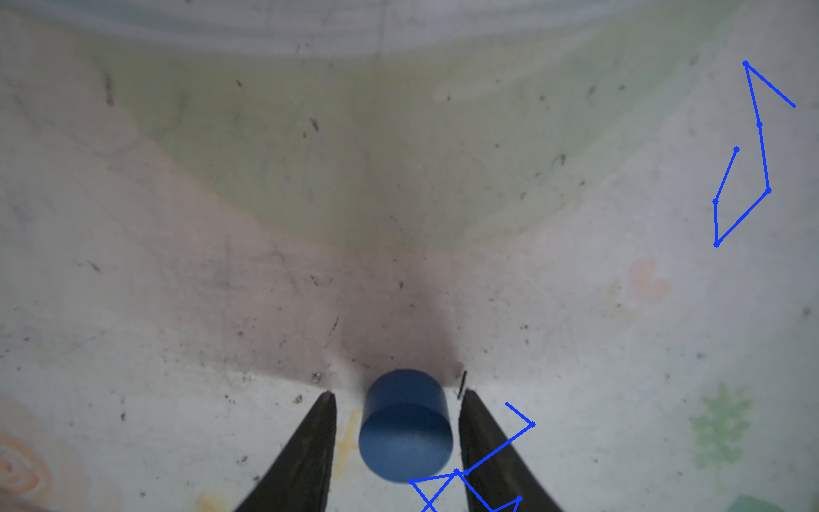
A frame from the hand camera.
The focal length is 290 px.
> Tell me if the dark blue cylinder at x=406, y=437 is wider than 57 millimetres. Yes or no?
No
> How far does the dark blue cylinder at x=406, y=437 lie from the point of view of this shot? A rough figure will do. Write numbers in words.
Ninety millimetres
